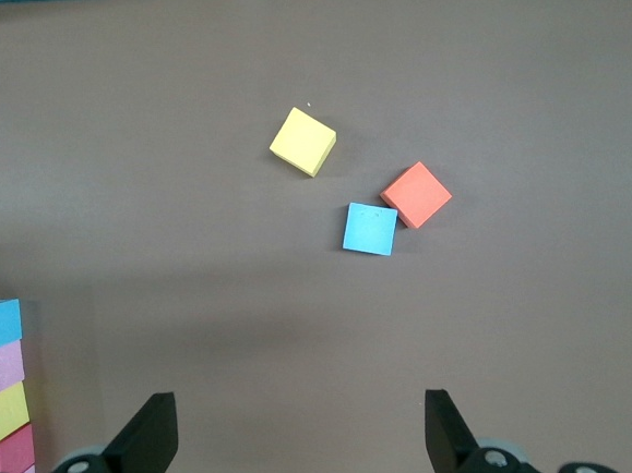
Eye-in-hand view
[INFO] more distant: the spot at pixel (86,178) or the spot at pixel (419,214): The spot at pixel (86,178).
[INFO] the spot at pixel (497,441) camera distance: 59 centimetres.
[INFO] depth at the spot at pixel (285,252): 59 centimetres.
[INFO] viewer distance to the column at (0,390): 58 centimetres.
